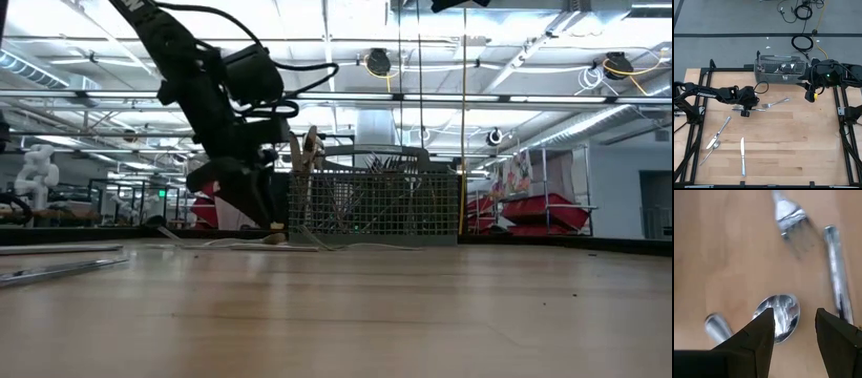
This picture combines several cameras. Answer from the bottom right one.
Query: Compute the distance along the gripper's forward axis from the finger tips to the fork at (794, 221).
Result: 0.070 metres
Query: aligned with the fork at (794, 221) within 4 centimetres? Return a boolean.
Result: False
